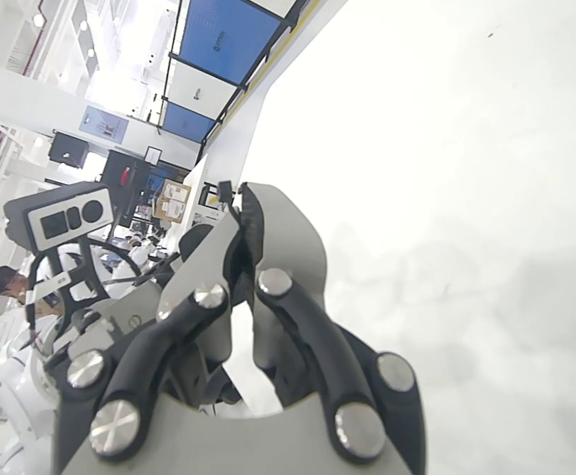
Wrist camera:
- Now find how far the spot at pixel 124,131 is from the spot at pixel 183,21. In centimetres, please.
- 247cm
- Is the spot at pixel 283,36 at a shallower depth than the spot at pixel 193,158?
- yes
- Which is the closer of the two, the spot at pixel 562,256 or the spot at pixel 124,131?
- the spot at pixel 562,256
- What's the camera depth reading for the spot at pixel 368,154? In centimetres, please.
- 32cm
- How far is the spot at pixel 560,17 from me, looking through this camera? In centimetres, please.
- 19cm
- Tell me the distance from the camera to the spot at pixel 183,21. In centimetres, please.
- 293cm
